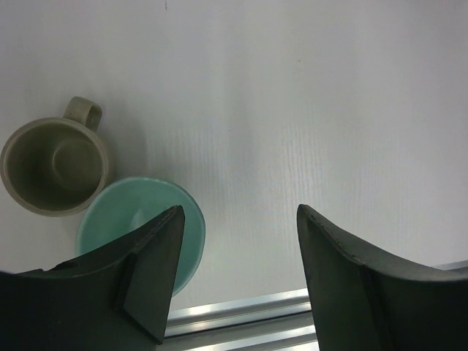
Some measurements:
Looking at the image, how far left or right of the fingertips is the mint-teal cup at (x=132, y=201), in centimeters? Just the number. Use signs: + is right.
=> -9
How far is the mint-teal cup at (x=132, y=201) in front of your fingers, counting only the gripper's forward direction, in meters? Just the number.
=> 0.05
